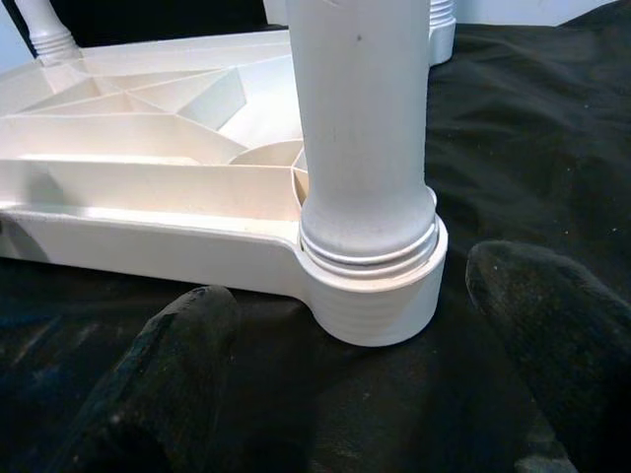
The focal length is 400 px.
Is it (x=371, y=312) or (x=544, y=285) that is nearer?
(x=544, y=285)

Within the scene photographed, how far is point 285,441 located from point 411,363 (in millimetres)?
52

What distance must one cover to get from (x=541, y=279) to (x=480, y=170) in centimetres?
18.2

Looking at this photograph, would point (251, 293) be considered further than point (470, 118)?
No

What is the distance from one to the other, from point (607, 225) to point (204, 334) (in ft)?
0.65

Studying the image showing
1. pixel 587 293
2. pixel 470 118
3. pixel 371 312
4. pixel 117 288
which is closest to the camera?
pixel 587 293

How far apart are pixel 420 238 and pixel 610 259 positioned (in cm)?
10.9

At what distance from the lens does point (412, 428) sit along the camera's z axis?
0.13 m

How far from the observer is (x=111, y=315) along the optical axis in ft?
0.60

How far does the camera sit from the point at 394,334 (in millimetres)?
145

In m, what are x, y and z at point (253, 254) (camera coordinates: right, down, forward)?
(-0.024, 0.009, 0.155)

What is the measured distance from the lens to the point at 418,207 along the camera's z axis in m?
0.13

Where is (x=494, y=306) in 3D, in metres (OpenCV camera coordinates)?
(0.040, 0.017, 0.090)

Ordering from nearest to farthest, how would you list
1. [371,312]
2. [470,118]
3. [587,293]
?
[587,293] → [371,312] → [470,118]

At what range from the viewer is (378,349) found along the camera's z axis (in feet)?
0.50

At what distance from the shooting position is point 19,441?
140 millimetres

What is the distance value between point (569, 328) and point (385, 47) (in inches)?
2.78

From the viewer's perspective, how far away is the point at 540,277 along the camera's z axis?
7.8cm

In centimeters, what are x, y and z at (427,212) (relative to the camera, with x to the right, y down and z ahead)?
(3.6, -0.6, 13.0)

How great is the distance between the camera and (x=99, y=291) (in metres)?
0.20

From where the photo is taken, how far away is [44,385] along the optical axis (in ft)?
0.52

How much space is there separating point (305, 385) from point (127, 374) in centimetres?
8.8
